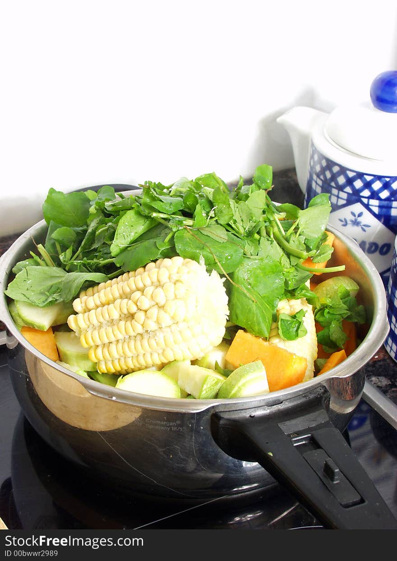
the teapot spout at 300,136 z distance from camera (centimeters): 82.4
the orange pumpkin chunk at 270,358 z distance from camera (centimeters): 58.6
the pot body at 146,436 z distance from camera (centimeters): 53.6
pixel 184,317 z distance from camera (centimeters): 56.9
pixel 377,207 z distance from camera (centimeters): 74.5
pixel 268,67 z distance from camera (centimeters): 83.4
